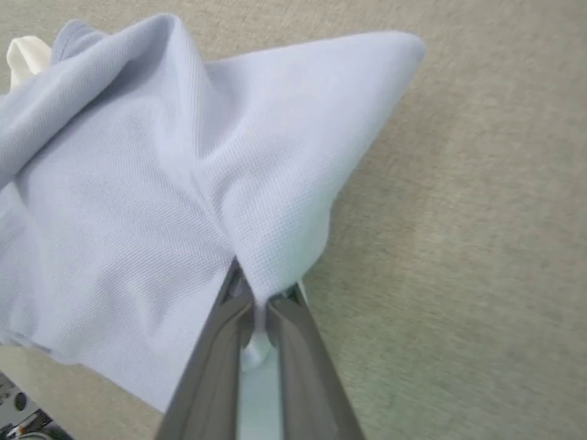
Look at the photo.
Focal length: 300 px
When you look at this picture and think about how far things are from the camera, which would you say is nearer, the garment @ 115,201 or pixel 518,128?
garment @ 115,201
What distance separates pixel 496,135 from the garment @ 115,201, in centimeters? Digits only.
17.2
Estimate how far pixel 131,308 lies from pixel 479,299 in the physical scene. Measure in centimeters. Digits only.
14.2
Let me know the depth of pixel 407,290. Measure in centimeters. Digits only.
13.5
